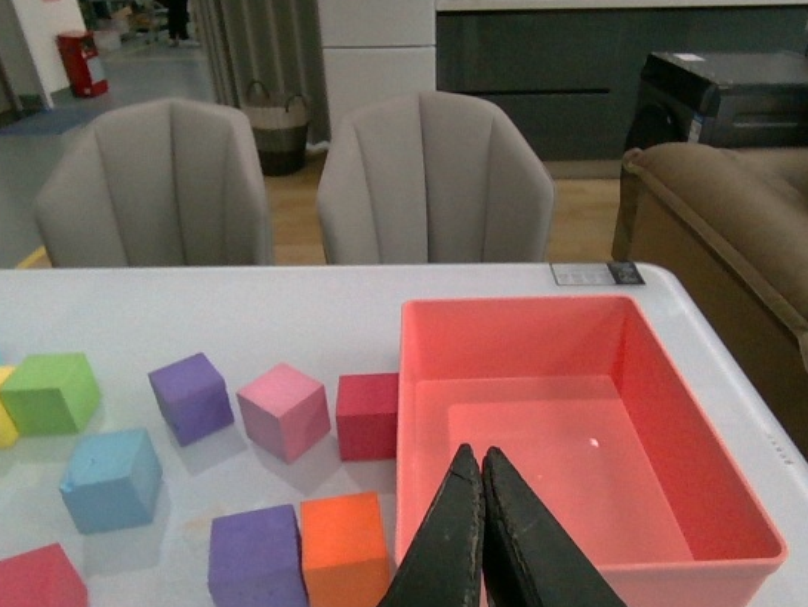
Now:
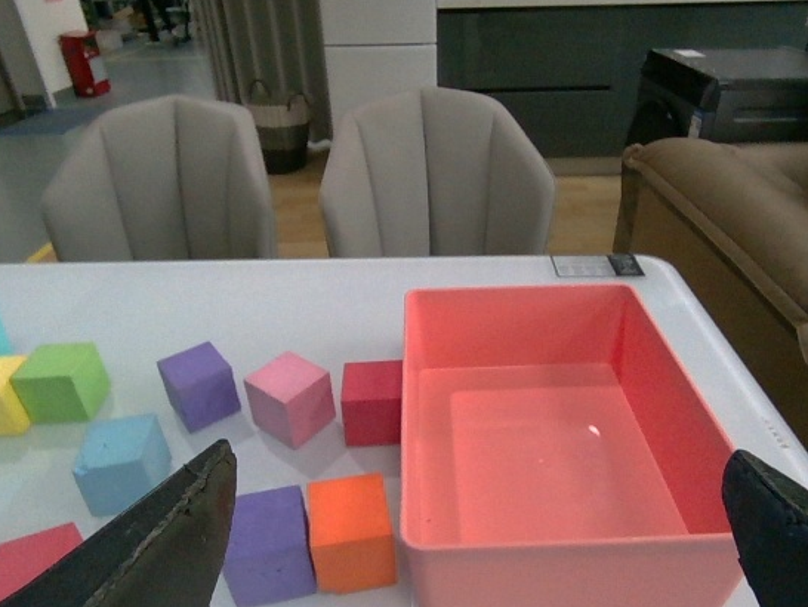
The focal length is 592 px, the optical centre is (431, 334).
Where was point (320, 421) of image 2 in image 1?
[314, 434]
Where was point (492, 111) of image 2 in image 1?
[490, 116]
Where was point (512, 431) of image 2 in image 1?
[511, 446]
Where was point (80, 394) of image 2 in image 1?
[70, 406]
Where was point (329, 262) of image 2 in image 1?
[325, 269]
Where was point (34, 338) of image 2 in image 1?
[25, 346]
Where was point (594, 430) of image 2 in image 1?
[594, 443]
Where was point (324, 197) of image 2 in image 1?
[321, 202]
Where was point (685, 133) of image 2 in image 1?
[685, 138]
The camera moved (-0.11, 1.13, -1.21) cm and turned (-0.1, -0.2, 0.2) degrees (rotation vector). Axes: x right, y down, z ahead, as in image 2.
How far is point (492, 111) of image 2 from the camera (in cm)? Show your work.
Match in image 1: (490, 116)
Lens distortion: small
With the camera's turn undone = (490, 116) rotated by (0.1, 0.2, -0.2) degrees = (491, 115)
Parallax in y = 115 - 111 = 4 px, too small to triangulate
Depth ≈ 105.8 cm
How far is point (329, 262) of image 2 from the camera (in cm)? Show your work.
Match in image 1: (325, 269)
Lens distortion: small
With the camera's turn undone = (325, 269) rotated by (0.1, 0.2, -0.2) degrees = (327, 268)
Parallax in y = 268 - 262 = 6 px, too small to triangulate
Depth ≈ 95.8 cm
